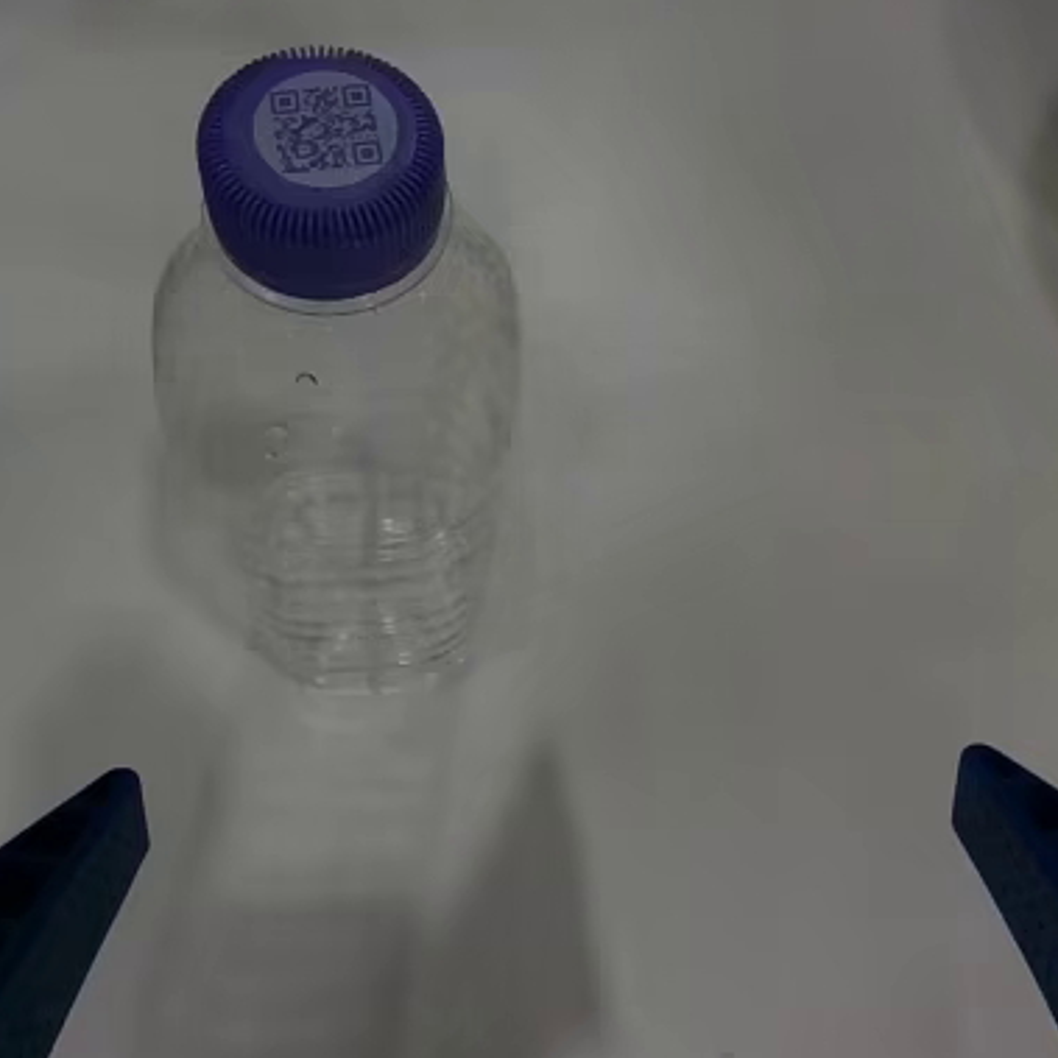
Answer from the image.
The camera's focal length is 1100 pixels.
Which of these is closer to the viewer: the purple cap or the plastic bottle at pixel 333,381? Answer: the purple cap
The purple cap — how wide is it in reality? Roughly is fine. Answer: 29 mm
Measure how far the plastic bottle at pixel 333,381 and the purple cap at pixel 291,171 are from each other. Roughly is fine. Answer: 33 mm
